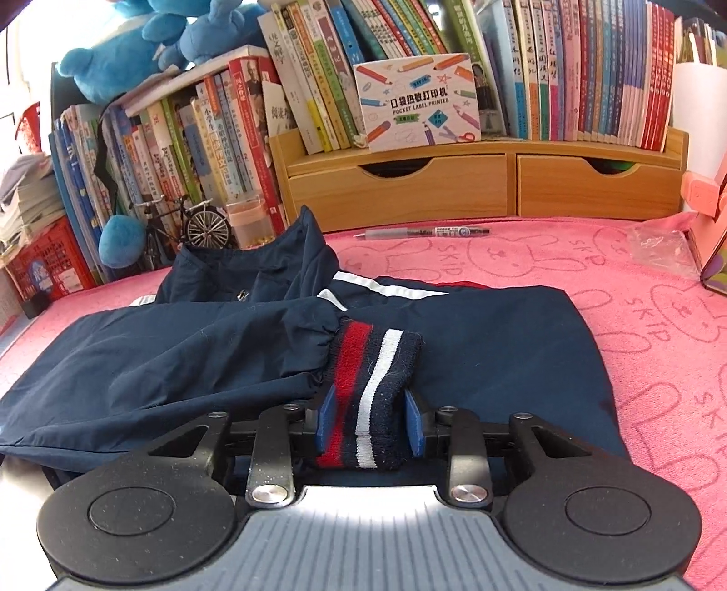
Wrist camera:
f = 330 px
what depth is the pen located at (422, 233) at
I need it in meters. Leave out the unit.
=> 0.339
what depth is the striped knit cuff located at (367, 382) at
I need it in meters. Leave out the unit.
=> 0.140
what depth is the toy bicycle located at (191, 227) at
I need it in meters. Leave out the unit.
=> 0.401
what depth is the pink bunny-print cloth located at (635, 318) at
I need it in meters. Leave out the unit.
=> 0.192
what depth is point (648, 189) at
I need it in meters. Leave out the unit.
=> 0.276
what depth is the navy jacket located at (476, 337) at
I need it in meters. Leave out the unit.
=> 0.176
